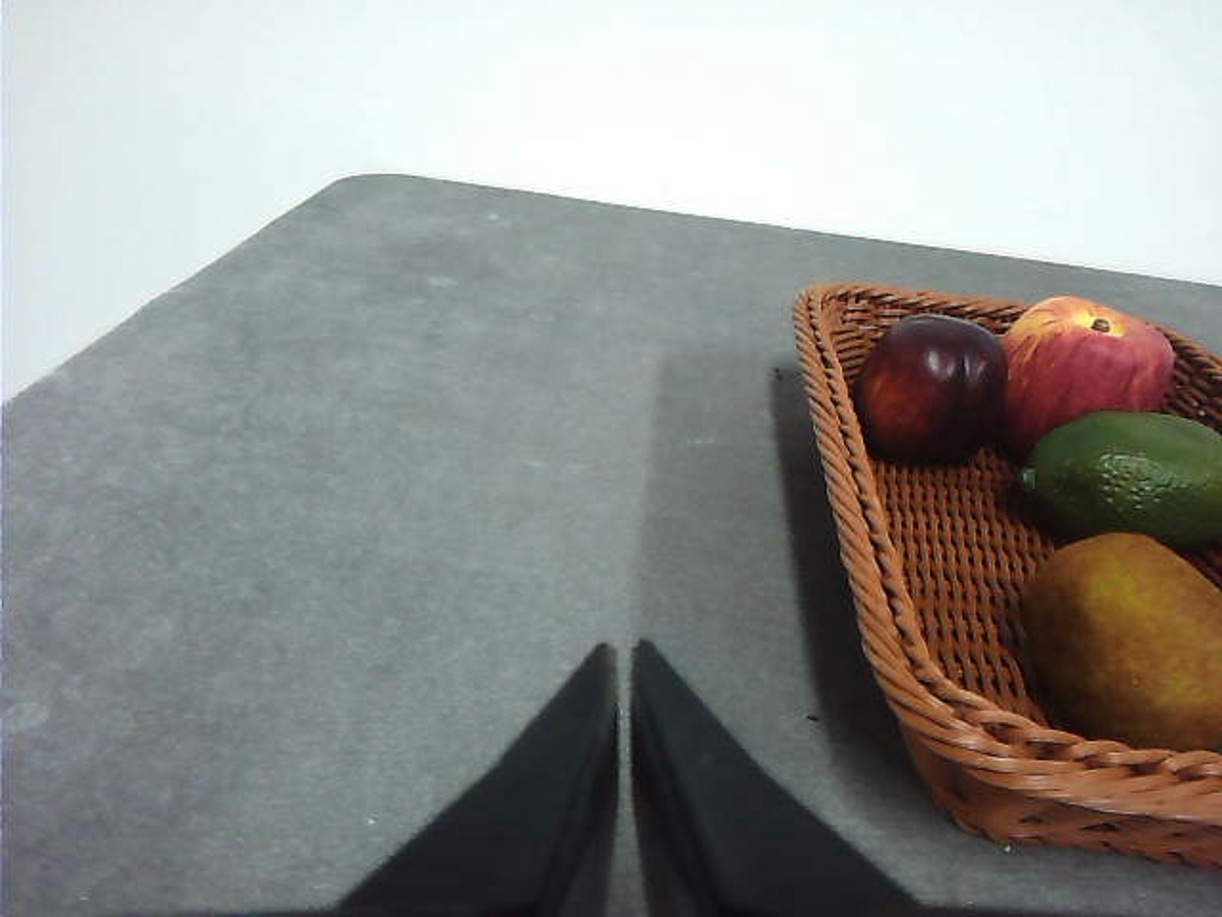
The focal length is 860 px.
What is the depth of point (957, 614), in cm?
30.4
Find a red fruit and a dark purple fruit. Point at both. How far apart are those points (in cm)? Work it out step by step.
Red fruit: at (1083, 365), depth ≈ 35.8 cm
Dark purple fruit: at (930, 388), depth ≈ 36.0 cm
Gap in the image plane ≈ 6.2 cm
Depth gap = 36.0 - 35.8 = 0.2 cm
Distance = sqrt(gap in the image plane^2 + depth gap^2) = sqrt(6.2^2 + 0.2^2) = 6.2 cm
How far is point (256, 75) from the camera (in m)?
0.673
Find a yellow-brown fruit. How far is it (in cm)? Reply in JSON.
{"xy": [1125, 640], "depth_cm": 24.3}
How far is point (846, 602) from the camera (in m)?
0.316
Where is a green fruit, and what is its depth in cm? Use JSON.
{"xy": [1125, 476], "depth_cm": 31.9}
